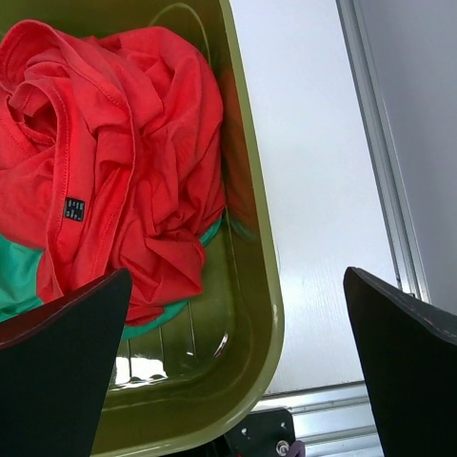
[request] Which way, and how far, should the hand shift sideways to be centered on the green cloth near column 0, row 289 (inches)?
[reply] Left 7.7 inches
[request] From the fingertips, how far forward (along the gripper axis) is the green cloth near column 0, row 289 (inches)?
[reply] 3.0 inches
